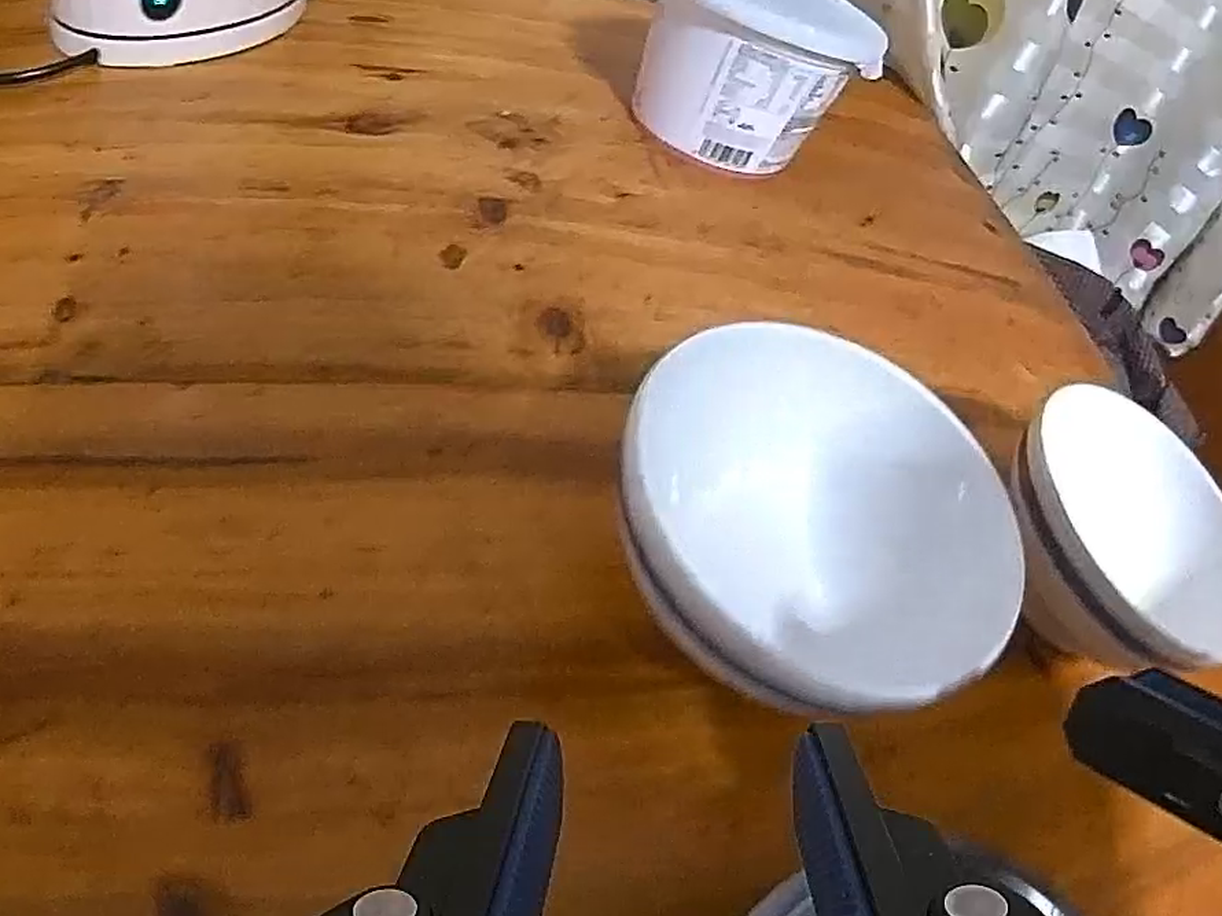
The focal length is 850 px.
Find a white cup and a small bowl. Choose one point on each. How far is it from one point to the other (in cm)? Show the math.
White cup: at (747, 48), depth ≈ 32.3 cm
Small bowl: at (816, 512), depth ≈ 24.2 cm
Offset in the image plane ≈ 20.5 cm
Depth offset = 32.3 − 24.2 = 8.1 cm
Distance = √(offset in the image plane² + depth offset²) = √(20.5² + 8.1²) = 22.0 cm
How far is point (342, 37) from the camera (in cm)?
35.5
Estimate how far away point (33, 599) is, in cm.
17.3
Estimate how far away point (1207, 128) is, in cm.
69.1
